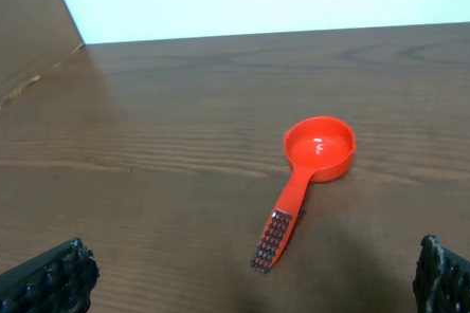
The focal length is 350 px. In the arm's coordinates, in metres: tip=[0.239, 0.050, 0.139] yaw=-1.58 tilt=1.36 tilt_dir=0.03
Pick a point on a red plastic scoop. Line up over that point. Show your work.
Red plastic scoop: at (320, 141)
Spot straight below the gripper: below the picture
Offset right in the picture ≈ 0.041 m
Offset up in the picture ≈ 0.208 m
Picture right, in the arm's axes = (cos(yaw), sin(yaw)) = (cos(-1.58), sin(-1.58)) = (-0.009, -1.000)
Picture up, in the arm's axes = (-sin(yaw), cos(yaw)) = (1.000, -0.009)
Move = offset right · picture right + offset up · picture up = 0.041 · (-0.009, -1.000) + 0.208 · (1.000, -0.009) = (0.208, -0.043) m
Target = tip + move = (0.239, 0.050) + (0.208, -0.043) = (0.447, 0.007) m
Length of the move = √(0.208² + (-0.043)²) = 0.212 m
Lined up before the move (within 0.02 m)? 0.212 ≥ 0.02, so no
